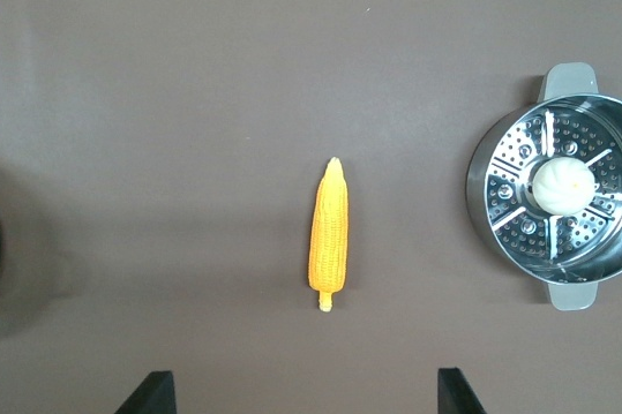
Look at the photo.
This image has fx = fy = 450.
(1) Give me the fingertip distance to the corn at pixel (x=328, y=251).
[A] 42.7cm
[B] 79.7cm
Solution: [A] 42.7cm
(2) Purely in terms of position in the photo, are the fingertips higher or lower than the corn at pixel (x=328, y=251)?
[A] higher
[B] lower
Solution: [B] lower
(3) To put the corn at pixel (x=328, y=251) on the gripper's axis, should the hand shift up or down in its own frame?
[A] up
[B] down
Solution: [B] down
